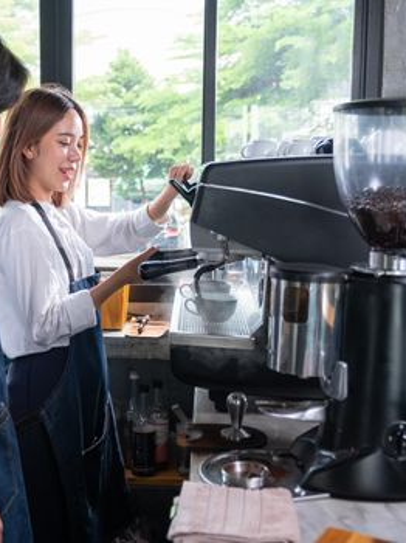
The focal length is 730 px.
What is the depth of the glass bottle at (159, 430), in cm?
251.6
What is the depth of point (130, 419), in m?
2.588
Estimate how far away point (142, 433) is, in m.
2.471
